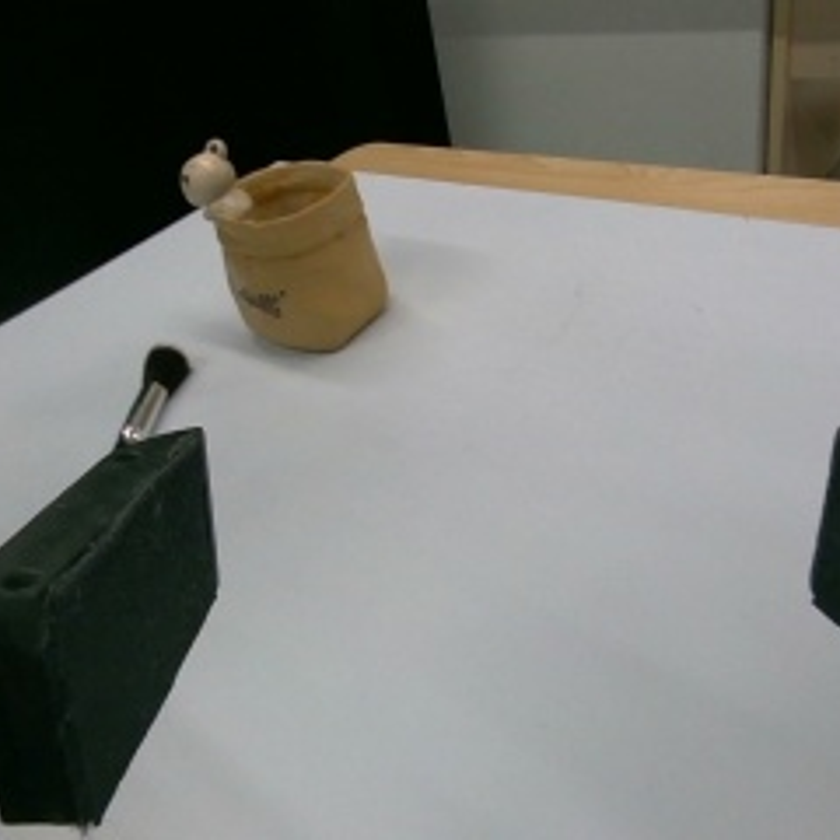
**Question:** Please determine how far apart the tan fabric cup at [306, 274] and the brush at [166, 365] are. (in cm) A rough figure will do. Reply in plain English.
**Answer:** The distance separating the tan fabric cup at [306, 274] and the brush at [166, 365] is roughly 10cm.

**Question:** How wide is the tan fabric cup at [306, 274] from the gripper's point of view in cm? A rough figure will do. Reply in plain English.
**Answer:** The real width of the tan fabric cup at [306, 274] is roughly 8cm.

